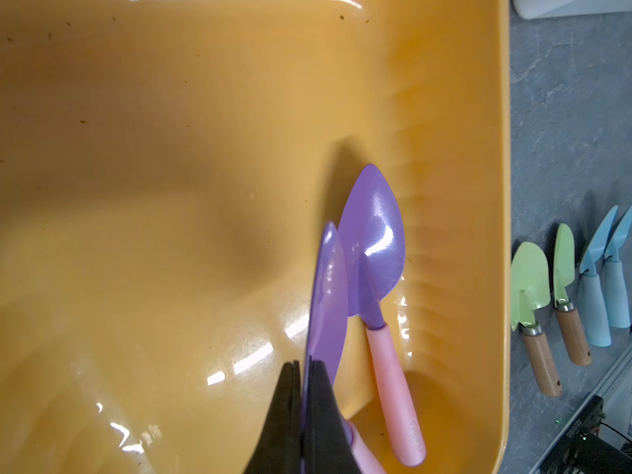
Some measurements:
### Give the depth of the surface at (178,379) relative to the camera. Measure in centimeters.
About 14.7 cm from the camera.

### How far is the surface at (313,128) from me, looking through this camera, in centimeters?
Maybe 16.0 cm.

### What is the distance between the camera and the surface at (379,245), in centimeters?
The depth is 19.5 cm.

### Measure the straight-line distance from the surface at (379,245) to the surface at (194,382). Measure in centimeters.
About 14.5 cm.

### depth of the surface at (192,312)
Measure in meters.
0.144 m.

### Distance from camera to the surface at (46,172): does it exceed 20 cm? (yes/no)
no

